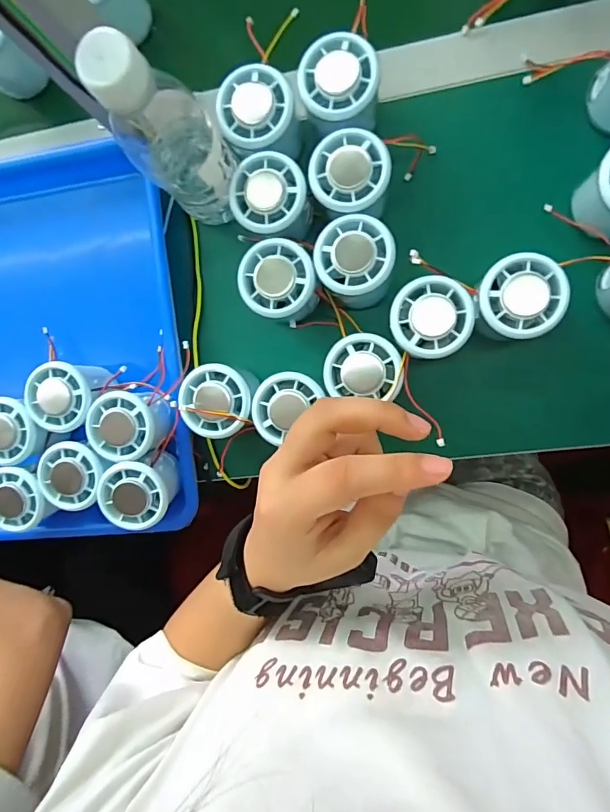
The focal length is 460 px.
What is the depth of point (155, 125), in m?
0.29
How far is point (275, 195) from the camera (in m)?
0.34
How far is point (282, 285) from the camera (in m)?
0.34
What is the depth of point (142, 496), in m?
0.37
